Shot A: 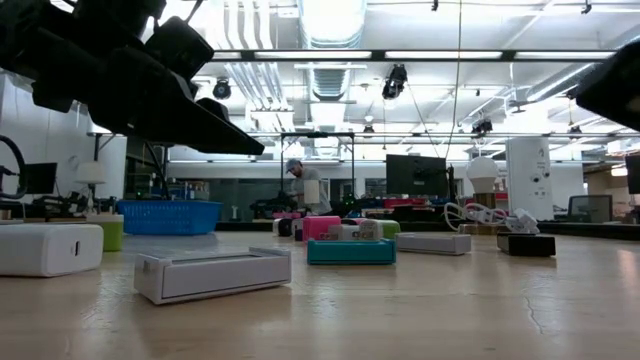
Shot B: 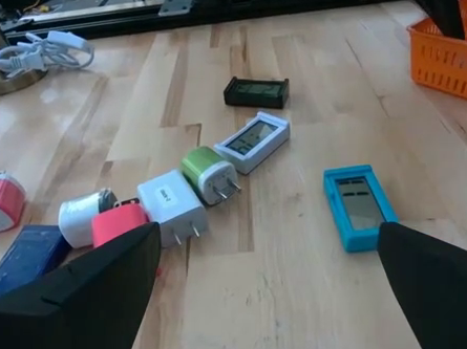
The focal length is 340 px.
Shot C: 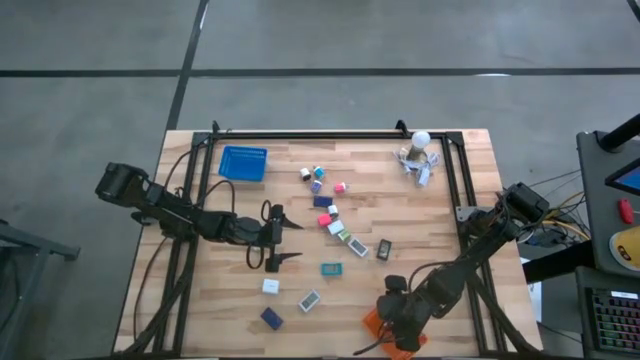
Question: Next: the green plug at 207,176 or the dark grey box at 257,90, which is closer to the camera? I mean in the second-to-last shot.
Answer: The nearer one is the green plug.

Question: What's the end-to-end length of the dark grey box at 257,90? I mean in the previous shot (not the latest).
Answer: Maybe 6.5cm.

